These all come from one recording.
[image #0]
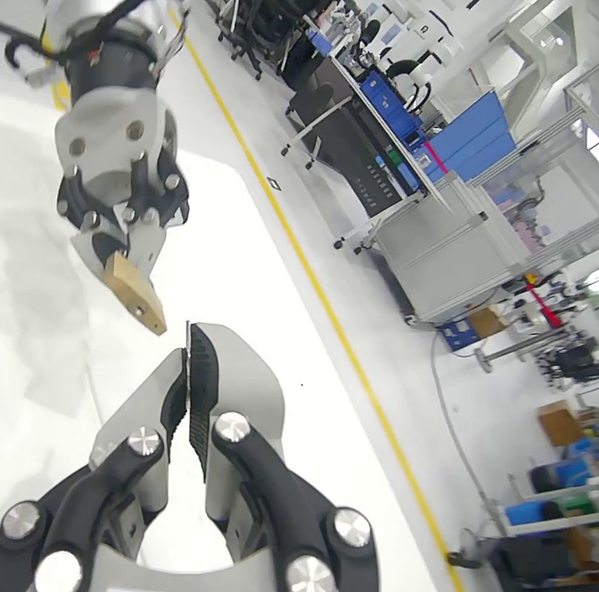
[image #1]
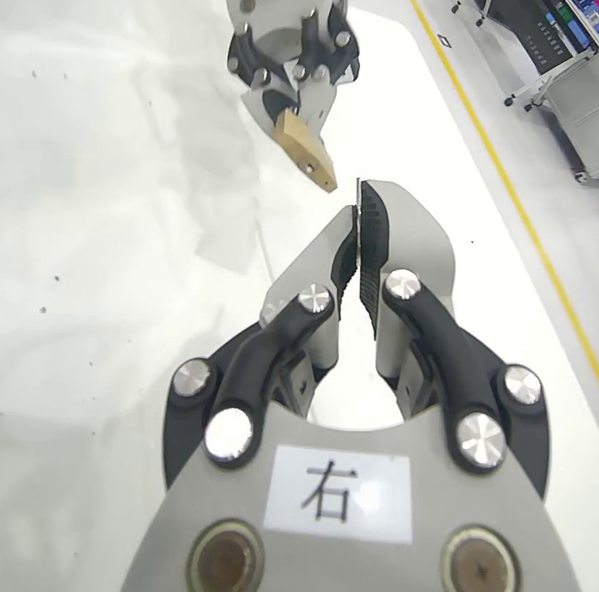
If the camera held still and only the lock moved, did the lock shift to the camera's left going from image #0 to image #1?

no

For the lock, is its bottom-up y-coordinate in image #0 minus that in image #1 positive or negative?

negative

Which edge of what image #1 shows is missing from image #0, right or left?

left

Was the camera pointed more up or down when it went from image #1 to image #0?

up

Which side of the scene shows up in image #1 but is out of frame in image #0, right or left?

left

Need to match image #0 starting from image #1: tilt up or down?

up

